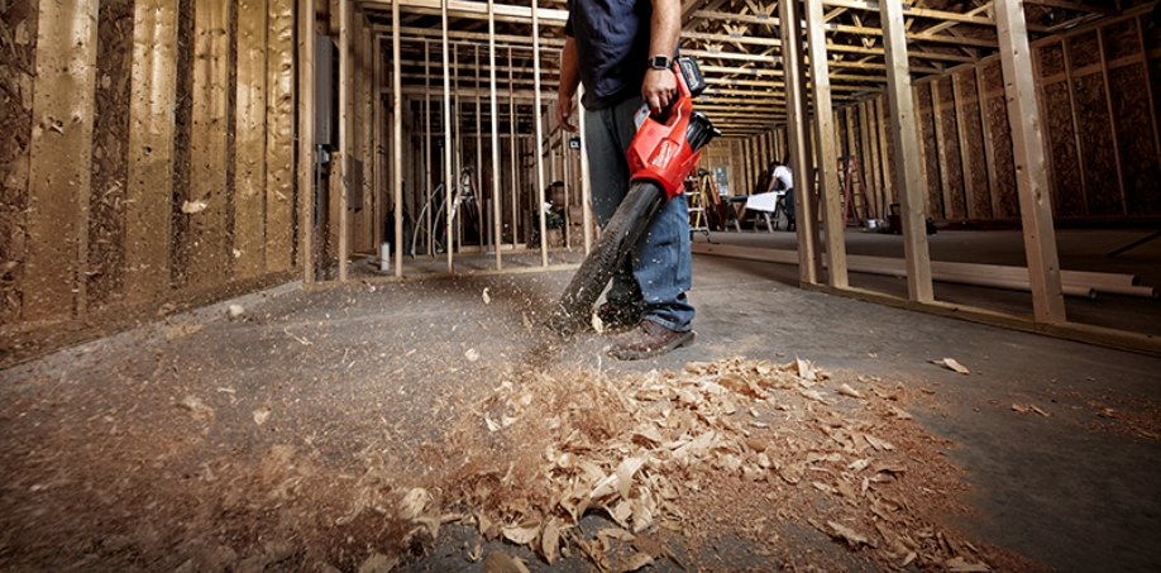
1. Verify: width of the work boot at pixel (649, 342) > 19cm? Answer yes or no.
No.
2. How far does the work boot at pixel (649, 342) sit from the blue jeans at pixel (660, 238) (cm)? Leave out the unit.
34.6
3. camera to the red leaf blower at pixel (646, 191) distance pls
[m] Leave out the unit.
1.487
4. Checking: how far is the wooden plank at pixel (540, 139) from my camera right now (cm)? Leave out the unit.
293.2
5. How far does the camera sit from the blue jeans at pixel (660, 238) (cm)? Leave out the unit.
164.3
